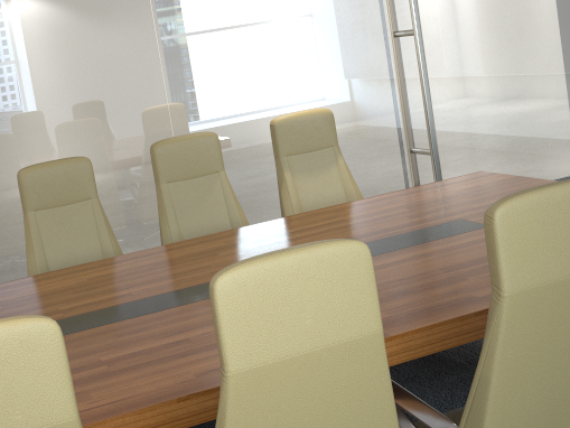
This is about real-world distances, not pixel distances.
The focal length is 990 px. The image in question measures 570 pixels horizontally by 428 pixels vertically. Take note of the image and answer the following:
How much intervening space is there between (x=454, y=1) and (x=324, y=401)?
6585 millimetres

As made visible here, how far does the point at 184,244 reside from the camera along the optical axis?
532 cm

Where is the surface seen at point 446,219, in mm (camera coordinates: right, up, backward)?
(797, -22, -4952)

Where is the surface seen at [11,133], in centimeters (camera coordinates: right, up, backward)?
(-202, 59, -726)

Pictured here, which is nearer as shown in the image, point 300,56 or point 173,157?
point 173,157

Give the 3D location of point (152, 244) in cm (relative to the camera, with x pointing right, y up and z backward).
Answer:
(-103, -24, -778)

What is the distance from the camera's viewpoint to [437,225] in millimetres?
4835

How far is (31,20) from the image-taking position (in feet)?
23.7

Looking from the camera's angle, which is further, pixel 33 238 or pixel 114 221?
pixel 114 221

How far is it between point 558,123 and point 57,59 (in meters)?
4.61

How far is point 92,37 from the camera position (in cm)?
740

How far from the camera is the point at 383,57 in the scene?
27.4 feet

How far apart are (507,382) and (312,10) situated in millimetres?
5649

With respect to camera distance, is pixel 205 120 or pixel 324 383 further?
pixel 205 120

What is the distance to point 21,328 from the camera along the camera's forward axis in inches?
88.4

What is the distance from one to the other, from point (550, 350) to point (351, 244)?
74 cm

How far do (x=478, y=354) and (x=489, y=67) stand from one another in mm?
3892

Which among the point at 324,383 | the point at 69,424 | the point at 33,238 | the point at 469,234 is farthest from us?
the point at 33,238

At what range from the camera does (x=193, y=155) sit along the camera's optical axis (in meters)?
5.96

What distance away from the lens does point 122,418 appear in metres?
3.01

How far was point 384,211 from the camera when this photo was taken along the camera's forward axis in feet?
17.6

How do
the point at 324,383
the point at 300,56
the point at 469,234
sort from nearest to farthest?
1. the point at 324,383
2. the point at 469,234
3. the point at 300,56

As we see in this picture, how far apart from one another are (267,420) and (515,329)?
29.7 inches
